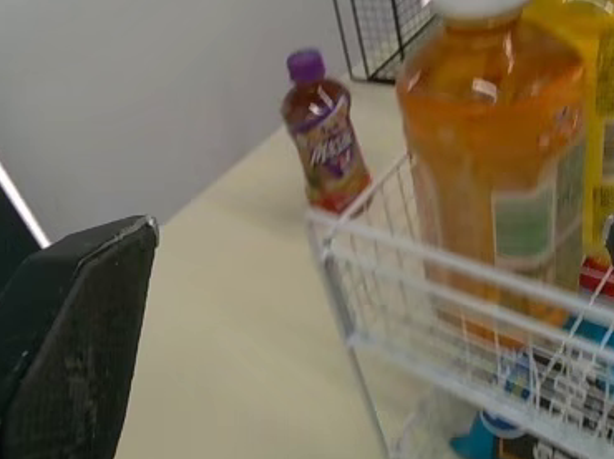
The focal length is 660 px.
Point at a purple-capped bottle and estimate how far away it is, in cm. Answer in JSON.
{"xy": [324, 131], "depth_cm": 52.9}
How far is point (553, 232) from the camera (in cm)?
22.9
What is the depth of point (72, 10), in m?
0.698
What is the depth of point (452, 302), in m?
0.255
